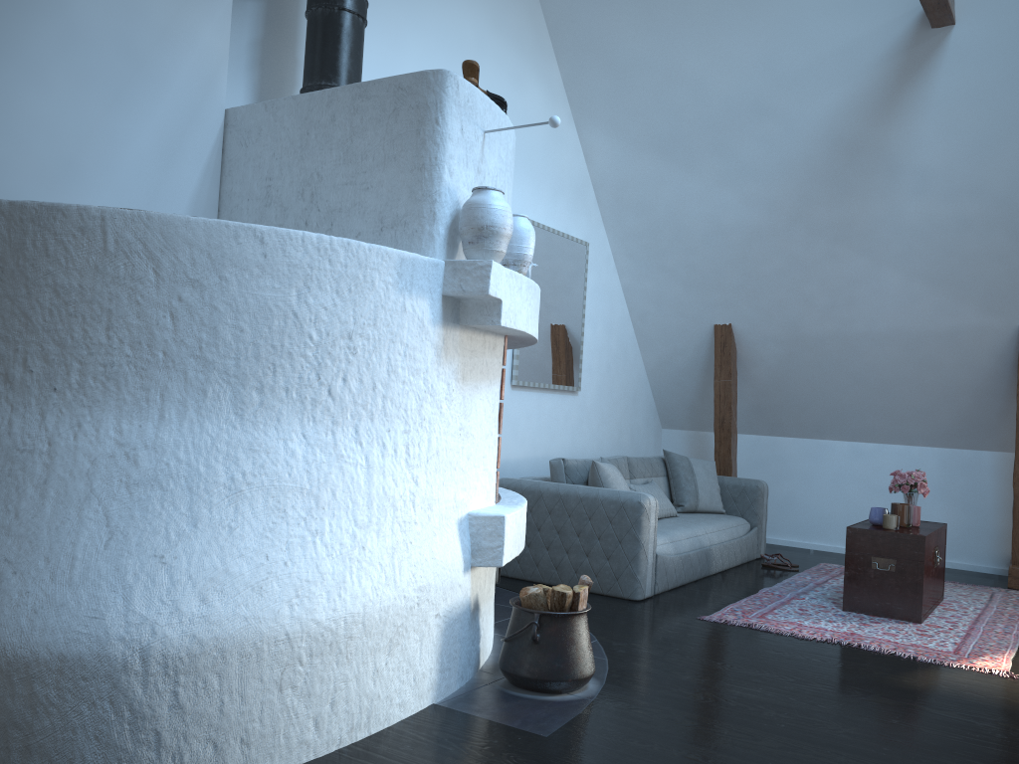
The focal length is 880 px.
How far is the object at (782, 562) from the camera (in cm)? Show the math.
Opposite edges: (761, 560), (798, 565)
Real size: about 27.4 cm
Size in pixels = sqrt((798 - 761)^2 + (565 - 560)^2) = 37 px
Depth = focal length * real size / size in pixels = 880 * 27.4 / 37 = 651.7 cm
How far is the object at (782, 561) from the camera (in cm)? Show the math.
Opposite edges: (761, 562), (798, 565)
Real size: about 28.0 cm
Size in pixels = sqrt((798 - 761)^2 + (565 - 562)^2) = 37 px
Depth = focal length * real size / size in pixels = 880 * 28.0 / 37 = 665.9 cm
